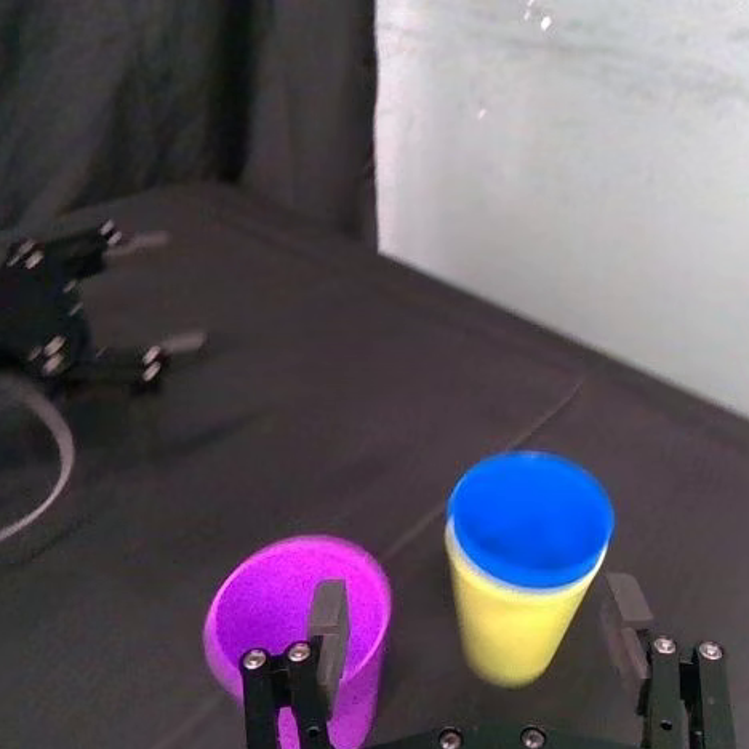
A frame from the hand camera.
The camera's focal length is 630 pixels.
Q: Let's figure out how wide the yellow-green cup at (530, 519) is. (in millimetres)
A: about 58mm
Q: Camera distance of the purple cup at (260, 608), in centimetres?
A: about 25.3cm
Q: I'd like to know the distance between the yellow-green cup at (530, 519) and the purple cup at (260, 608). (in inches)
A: about 4.8in
